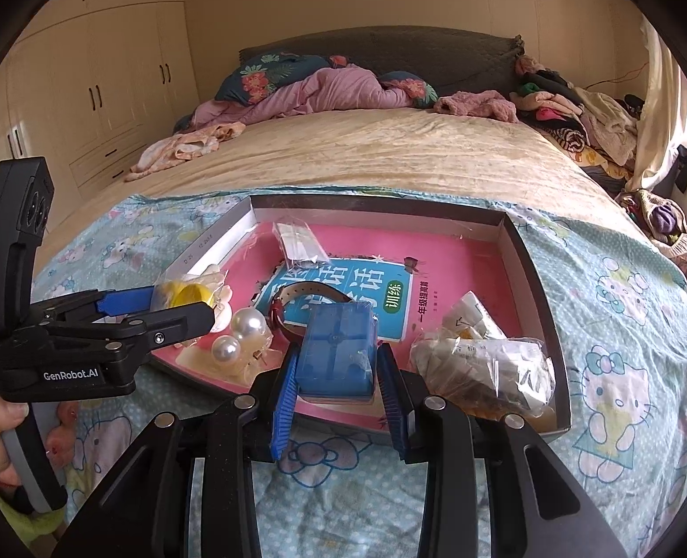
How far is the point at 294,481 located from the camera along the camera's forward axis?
114mm

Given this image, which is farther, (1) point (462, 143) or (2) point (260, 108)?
(2) point (260, 108)

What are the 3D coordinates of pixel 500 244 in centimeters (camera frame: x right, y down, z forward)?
(16.3, -3.7, 24.6)

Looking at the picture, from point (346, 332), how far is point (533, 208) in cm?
35.3

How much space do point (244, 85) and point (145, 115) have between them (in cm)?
142.4

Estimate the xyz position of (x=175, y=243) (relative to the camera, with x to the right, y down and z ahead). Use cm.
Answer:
(-21.9, -4.7, 30.3)

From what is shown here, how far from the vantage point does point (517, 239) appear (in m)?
0.208

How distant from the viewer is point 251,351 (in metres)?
0.152

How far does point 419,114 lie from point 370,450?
3.912 feet

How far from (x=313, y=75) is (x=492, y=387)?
151.5 cm

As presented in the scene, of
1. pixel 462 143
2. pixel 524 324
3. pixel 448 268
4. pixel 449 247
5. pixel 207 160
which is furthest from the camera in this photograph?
pixel 207 160

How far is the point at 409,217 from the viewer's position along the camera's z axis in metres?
0.275

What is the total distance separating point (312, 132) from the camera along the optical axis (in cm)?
77.9

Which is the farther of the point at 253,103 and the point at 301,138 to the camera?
the point at 253,103

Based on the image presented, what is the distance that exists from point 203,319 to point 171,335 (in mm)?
23

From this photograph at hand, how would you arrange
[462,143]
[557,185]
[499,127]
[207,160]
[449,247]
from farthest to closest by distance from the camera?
[499,127] > [207,160] > [462,143] > [557,185] > [449,247]

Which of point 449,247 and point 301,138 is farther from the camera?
point 301,138

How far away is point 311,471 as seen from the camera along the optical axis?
11.8 centimetres

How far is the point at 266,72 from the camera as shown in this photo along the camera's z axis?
3.347 ft

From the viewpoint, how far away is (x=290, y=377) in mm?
97

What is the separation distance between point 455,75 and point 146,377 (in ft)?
6.494

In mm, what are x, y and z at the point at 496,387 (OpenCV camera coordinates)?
(67, 47, 98)

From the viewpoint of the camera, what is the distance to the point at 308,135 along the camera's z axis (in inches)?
29.24
